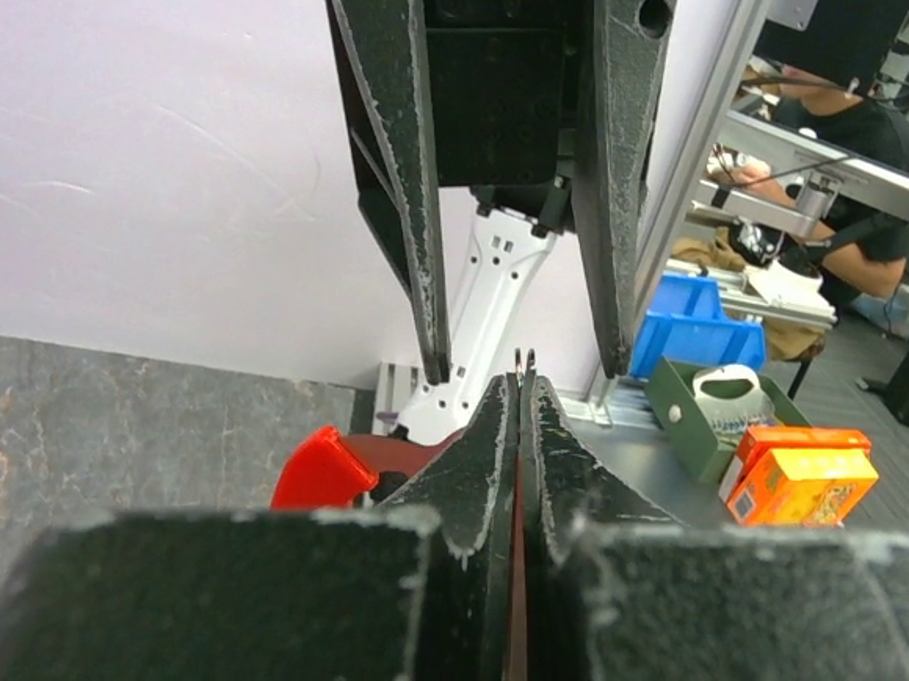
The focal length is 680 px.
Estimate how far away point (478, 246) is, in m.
0.523
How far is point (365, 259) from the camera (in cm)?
80.4
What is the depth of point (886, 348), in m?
3.682
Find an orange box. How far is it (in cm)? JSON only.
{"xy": [807, 484], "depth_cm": 74.0}
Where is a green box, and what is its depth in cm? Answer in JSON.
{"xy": [706, 450], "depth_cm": 82.5}
